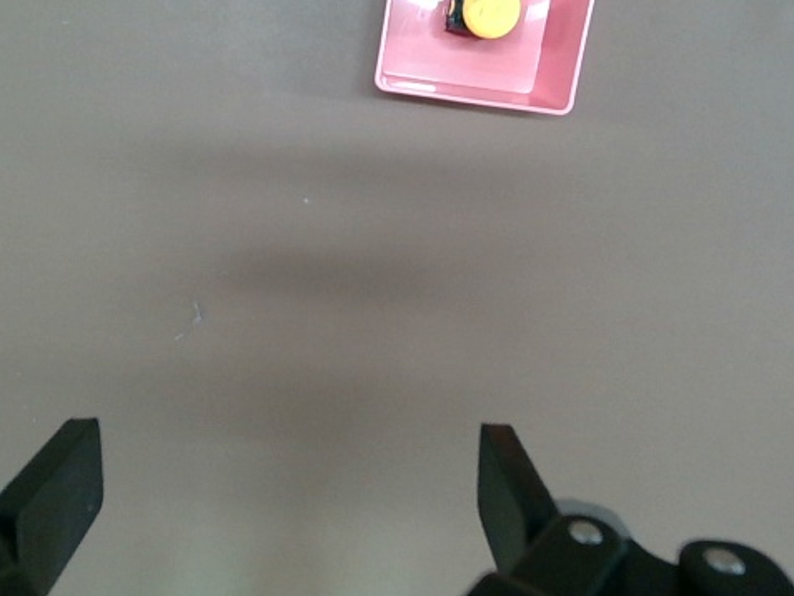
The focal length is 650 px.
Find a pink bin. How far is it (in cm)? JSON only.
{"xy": [525, 70], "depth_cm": 52.7}
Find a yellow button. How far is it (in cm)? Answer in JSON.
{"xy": [491, 2], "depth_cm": 43.1}
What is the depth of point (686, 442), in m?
0.61
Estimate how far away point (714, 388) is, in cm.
59.7
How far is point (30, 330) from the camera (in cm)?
56.4
